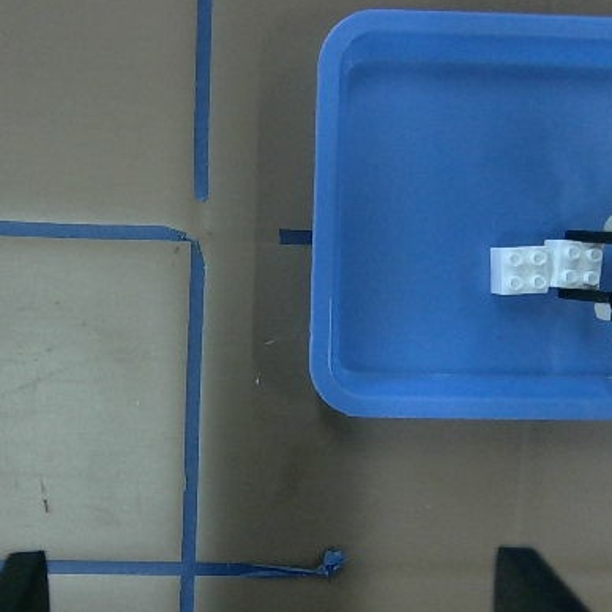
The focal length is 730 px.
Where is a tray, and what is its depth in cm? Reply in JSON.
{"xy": [499, 32], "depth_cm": 47.1}
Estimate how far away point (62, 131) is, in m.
0.500
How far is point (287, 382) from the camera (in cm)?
51.8
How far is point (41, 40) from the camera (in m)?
0.495
